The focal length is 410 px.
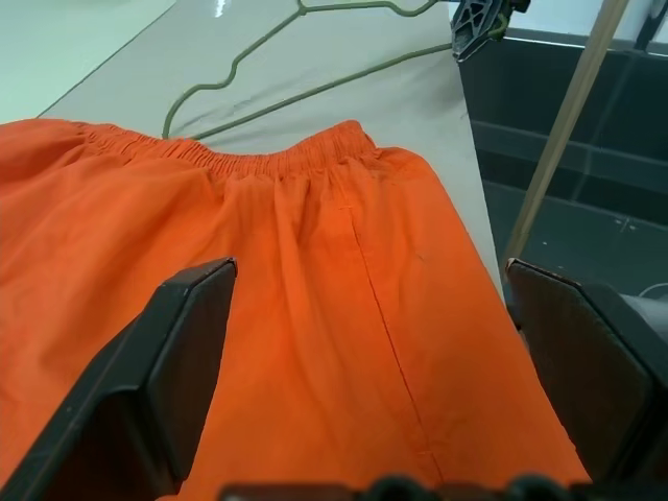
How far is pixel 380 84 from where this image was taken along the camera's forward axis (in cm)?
39.1

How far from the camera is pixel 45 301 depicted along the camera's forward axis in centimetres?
20.8

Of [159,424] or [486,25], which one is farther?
[486,25]

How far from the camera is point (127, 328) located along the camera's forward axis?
0.069 meters

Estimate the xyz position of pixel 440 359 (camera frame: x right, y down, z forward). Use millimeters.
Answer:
(48, 48, 184)

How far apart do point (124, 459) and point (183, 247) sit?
0.604 ft

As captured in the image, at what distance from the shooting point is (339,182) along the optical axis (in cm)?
27.0

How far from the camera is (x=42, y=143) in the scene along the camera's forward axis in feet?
0.930

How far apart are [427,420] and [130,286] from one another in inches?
6.38

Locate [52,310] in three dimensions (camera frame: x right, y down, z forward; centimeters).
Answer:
(-14.0, 2.9, 20.2)

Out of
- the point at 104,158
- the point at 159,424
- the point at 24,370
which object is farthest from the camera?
the point at 104,158

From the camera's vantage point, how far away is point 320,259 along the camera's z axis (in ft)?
0.746

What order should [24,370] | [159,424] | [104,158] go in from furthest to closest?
[104,158] > [24,370] > [159,424]

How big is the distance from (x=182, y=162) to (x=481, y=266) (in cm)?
20.9

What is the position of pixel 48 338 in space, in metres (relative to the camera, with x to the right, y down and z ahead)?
(-0.135, 0.041, 0.192)

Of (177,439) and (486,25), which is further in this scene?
(486,25)

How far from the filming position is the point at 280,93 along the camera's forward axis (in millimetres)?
385

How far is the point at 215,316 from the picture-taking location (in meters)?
0.087

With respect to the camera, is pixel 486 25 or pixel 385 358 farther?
pixel 486 25

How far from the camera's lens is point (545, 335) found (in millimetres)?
88

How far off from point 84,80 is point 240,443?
1.434 feet

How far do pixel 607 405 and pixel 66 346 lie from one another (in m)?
0.213

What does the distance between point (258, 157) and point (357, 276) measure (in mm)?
134
